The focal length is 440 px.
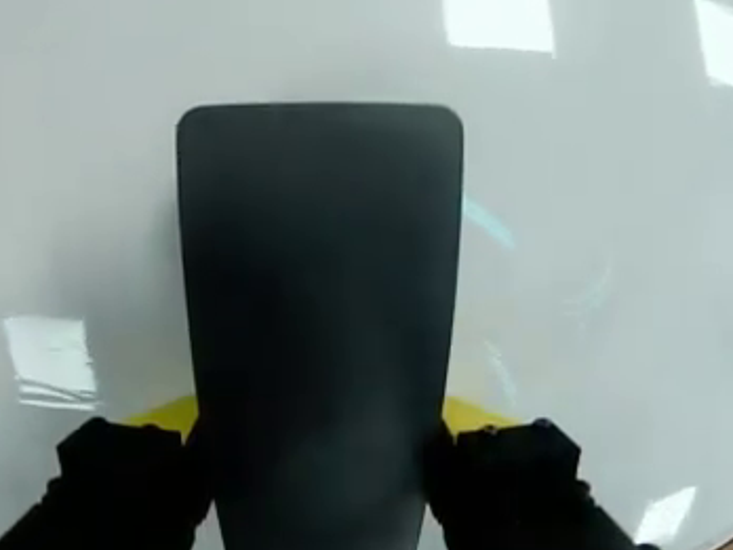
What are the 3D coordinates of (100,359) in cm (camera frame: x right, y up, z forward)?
(-7.4, -2.6, 10.8)

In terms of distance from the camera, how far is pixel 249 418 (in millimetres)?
83

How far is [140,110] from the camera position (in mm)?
95

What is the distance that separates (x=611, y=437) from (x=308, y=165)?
5.42 inches

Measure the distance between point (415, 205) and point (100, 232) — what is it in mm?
82

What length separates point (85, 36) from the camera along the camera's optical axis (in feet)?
0.287

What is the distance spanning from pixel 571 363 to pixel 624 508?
0.292 ft

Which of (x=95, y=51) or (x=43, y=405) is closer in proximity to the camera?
(x=95, y=51)

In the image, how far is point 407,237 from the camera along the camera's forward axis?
0.251ft

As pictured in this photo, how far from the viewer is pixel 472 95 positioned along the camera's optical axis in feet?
0.335

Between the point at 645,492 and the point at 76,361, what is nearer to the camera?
the point at 76,361

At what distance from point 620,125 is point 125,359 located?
155 mm

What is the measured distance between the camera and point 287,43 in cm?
9.5

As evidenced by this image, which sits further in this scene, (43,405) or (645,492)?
(645,492)

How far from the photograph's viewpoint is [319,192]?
7.3cm

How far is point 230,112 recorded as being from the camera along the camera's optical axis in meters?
0.068

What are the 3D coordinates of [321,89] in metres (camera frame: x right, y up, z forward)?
(-0.010, 0.044, 0.098)

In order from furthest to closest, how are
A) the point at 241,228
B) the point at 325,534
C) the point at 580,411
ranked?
the point at 580,411 > the point at 325,534 > the point at 241,228

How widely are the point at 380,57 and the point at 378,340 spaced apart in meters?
0.066

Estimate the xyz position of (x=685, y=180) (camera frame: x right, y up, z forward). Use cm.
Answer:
(10.5, 2.7, 11.4)

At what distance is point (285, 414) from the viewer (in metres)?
0.083

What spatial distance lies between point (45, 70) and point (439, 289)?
116 mm

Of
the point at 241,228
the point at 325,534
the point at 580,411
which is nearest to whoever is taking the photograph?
the point at 241,228
